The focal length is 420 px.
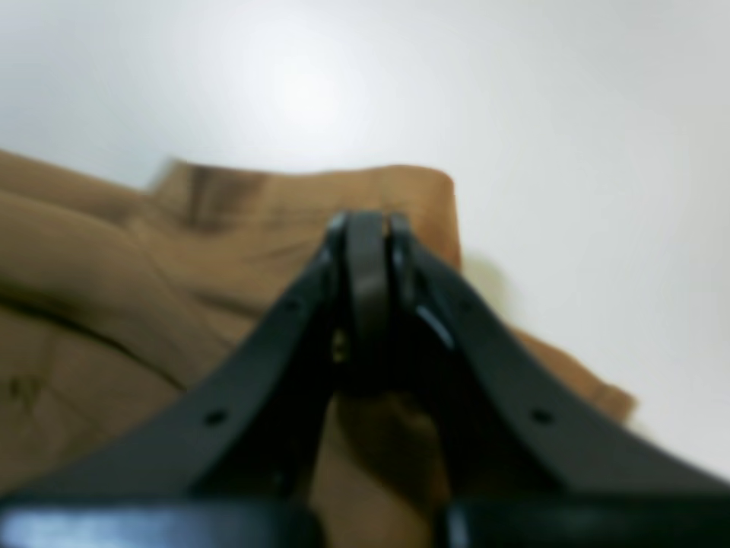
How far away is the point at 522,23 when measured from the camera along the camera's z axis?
0.162 meters

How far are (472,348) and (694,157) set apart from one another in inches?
5.25

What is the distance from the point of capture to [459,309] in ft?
0.270

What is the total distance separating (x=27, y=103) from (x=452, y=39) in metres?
0.218

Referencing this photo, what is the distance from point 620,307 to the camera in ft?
0.475

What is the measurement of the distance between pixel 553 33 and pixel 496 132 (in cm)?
4.4

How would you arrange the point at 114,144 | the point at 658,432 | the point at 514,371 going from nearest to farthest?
the point at 514,371, the point at 658,432, the point at 114,144

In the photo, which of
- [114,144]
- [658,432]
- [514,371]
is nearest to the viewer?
[514,371]

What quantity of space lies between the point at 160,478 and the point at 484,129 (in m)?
0.156

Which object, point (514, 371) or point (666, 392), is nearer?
point (514, 371)

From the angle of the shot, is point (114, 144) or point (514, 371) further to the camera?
point (114, 144)

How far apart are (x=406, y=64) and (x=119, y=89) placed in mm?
141

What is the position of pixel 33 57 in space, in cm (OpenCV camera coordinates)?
(-17.5, -11.4, 22.5)

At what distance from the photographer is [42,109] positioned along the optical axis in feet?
0.720

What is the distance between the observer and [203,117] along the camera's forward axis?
0.194 meters

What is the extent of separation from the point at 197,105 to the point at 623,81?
0.588 feet

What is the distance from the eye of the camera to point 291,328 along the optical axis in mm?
79

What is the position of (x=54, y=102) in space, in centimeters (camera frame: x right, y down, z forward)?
(-15.8, -8.7, 21.7)

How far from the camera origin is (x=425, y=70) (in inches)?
6.69

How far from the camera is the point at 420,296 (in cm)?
9.2

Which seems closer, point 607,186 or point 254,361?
point 254,361

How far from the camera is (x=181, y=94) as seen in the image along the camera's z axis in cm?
19.8

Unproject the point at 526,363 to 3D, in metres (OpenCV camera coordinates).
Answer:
(0.027, 0.015, 0.067)
